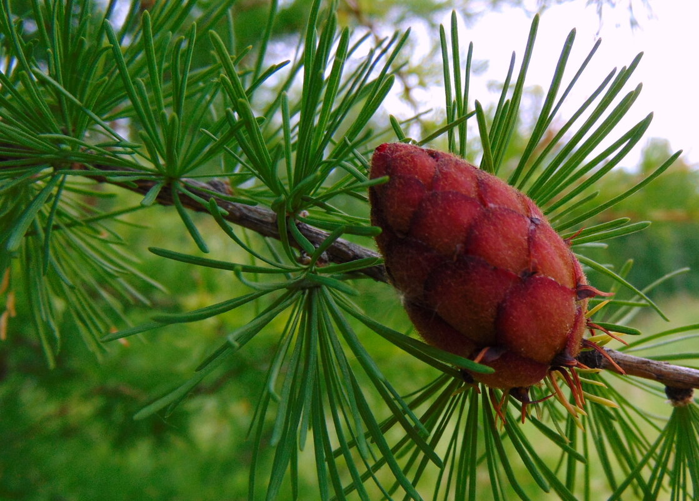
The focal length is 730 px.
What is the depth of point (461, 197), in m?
0.063
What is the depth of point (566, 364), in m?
0.063
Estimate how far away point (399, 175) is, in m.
0.064
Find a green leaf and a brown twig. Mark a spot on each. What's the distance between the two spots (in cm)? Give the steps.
Green leaf: at (29, 215), depth ≈ 6.9 cm
Brown twig: at (250, 217), depth ≈ 7.9 cm
Offset in the image plane ≈ 1.9 cm
Depth offset = 7.9 - 6.9 = 1.0 cm
Total distance = √(offset in the image plane² + depth offset²) = √(1.9² + 1.0²) = 2.1 cm
